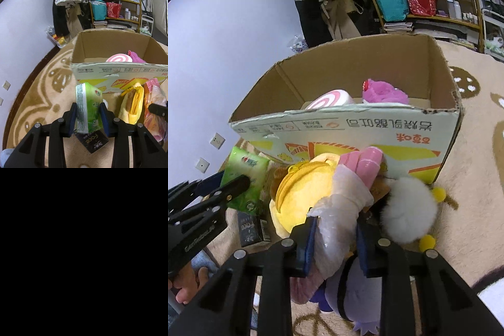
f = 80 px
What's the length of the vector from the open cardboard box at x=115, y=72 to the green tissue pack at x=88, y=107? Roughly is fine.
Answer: I get 3 inches.
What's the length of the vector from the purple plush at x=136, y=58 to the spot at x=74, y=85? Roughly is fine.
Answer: I get 8 inches.
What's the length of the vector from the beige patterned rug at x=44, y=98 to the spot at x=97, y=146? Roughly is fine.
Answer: I get 8 inches.
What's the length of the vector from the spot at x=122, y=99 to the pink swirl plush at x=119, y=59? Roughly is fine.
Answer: I get 4 inches.
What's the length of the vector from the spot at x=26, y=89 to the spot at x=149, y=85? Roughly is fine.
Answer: I get 46 inches.
